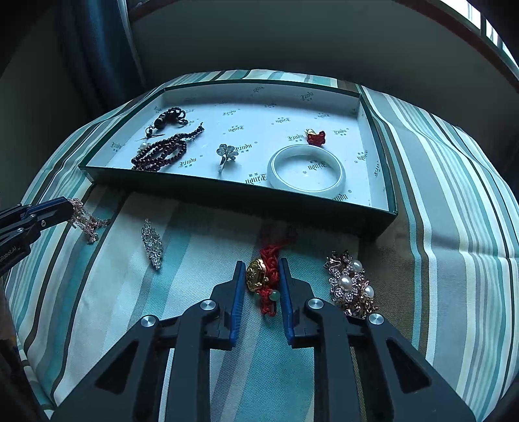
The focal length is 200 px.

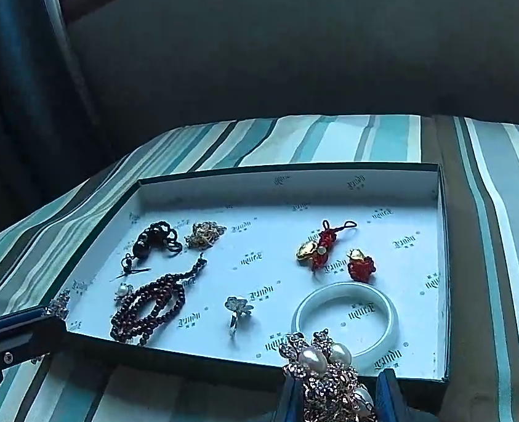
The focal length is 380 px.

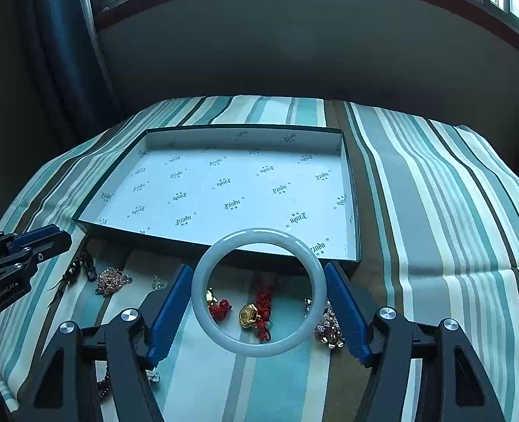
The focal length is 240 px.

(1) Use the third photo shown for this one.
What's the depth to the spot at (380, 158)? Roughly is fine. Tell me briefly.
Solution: It's 12 in away.
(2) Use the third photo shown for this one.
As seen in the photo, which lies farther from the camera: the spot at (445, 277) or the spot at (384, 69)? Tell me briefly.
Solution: The spot at (384, 69) sits farther back.
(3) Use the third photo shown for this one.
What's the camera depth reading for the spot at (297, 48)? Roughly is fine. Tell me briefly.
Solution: Its depth is about 24 in.
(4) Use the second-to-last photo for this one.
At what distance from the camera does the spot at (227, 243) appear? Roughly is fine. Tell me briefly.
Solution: 13 in.
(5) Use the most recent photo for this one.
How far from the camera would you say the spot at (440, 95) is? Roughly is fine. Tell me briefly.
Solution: Its depth is about 22 in.
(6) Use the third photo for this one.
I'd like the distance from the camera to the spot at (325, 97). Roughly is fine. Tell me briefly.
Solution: 28 in, roughly.
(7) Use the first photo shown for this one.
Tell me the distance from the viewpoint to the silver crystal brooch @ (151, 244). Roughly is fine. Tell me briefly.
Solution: Around 5 in.
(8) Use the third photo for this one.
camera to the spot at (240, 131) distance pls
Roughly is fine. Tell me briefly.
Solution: Roughly 13 in.
